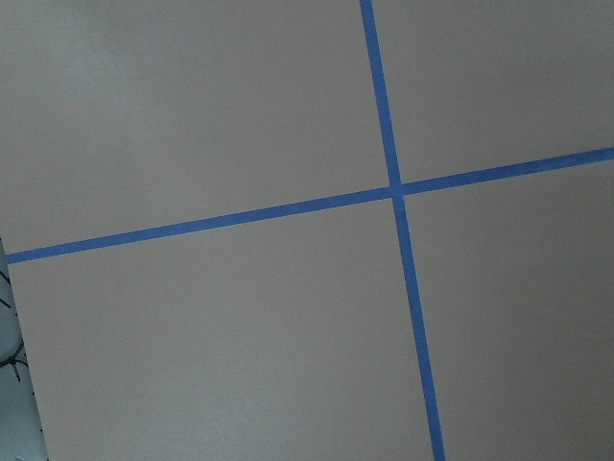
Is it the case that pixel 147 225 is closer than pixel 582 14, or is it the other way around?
pixel 582 14

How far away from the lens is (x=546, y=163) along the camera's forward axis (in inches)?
14.43

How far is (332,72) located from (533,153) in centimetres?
18.2

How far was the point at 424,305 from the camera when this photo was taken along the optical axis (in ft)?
1.287

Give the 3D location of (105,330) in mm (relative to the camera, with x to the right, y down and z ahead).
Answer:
(-201, 97, 444)

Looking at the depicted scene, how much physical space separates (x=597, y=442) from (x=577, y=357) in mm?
76

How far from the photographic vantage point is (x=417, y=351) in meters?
0.396

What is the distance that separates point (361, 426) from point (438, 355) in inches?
3.85

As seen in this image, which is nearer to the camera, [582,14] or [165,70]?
[582,14]

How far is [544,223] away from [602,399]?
157mm

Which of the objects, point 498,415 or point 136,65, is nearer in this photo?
point 498,415

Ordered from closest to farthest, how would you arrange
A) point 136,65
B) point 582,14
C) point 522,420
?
1. point 582,14
2. point 522,420
3. point 136,65

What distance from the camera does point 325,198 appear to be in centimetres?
39.8

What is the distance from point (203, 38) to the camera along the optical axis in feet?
1.325

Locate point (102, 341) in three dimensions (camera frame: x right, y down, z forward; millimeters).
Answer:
(-205, 108, 445)

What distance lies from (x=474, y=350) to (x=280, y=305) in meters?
0.175

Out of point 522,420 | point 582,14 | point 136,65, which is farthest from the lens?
point 136,65

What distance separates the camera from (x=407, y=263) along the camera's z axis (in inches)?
15.42

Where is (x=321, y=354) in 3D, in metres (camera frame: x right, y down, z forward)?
(0.013, 0.112, 0.410)

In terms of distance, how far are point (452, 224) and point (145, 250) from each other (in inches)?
11.23

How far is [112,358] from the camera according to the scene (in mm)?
445

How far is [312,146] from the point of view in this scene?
39.6 cm

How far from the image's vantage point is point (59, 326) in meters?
0.451
